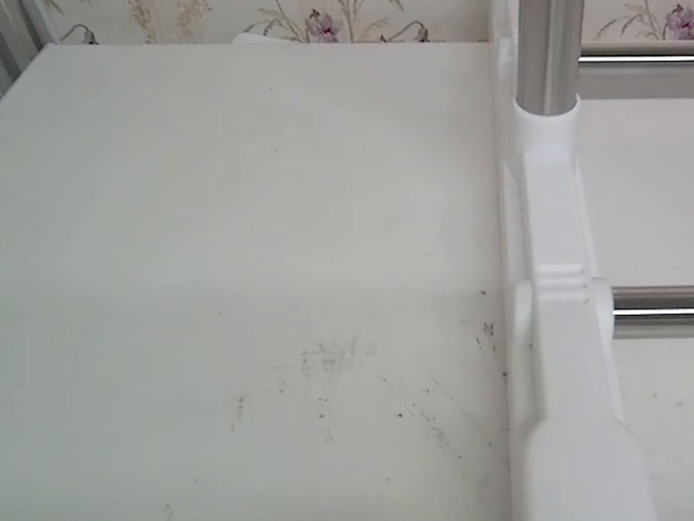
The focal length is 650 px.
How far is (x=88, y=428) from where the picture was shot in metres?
0.239

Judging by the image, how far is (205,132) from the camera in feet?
1.179

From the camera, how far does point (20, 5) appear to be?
460 mm

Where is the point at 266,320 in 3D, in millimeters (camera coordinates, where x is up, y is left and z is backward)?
(-22, 28, -260)

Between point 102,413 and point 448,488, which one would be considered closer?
point 448,488

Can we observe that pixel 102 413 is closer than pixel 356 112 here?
Yes

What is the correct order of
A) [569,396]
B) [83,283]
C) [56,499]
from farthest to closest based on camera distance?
[83,283] > [56,499] > [569,396]

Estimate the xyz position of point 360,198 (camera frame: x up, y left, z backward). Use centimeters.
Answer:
(2.5, -0.8, -30.4)

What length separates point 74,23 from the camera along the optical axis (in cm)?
47.6

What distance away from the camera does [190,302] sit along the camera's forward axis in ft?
0.898

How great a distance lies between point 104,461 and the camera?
0.228 metres

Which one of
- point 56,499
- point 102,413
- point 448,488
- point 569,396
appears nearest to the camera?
point 569,396

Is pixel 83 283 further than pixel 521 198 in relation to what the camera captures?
Yes

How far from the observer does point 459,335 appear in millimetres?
238

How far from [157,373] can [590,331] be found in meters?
0.154

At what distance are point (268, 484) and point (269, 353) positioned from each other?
51 millimetres

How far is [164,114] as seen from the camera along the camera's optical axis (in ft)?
1.234

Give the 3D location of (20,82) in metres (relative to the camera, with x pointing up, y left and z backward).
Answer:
(0.090, 0.173, -0.418)

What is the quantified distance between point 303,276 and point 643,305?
5.39 inches

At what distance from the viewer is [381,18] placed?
436mm

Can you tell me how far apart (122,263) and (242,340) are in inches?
2.80

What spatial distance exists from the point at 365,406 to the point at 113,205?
0.164m

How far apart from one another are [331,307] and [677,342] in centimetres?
13.1
